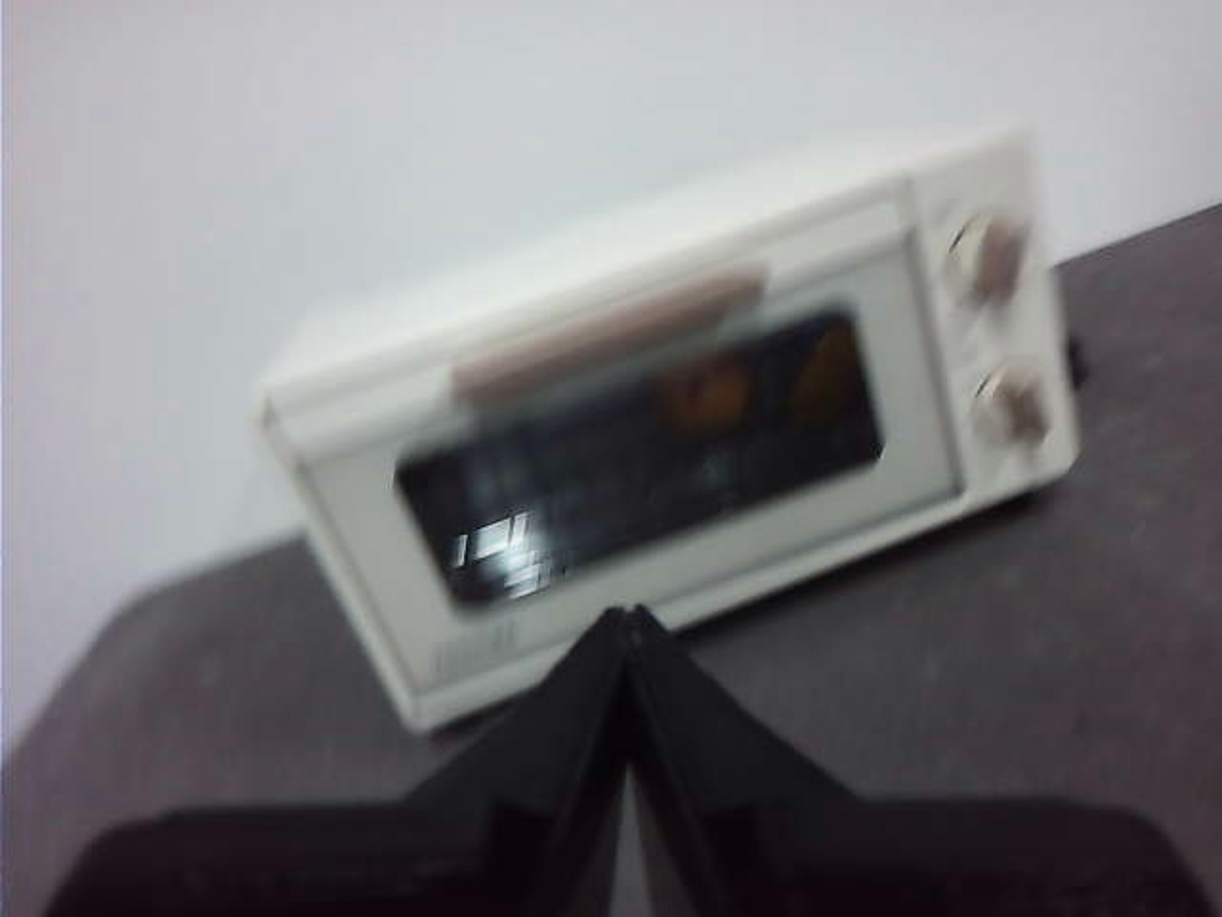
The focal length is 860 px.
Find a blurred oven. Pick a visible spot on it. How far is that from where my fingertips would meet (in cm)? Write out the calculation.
Where the fingertips would meet: at (632, 668), depth ≈ 12.3 cm
Blurred oven: at (632, 268), depth ≈ 36.1 cm
Ahead = object depth - fingertip depth = 36.1 - 12.3 = 23.8 cm
Right of the fingertips ≈ 0.2 cm
Down from the fingertips ≈ -10.9 cm
Total distance = √(ahead² + right² + down²) = √(23.8² + 0.2² + (-10.9)²) = 26.2 cm
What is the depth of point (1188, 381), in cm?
54.8
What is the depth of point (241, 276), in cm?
71.9
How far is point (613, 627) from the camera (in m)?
0.121
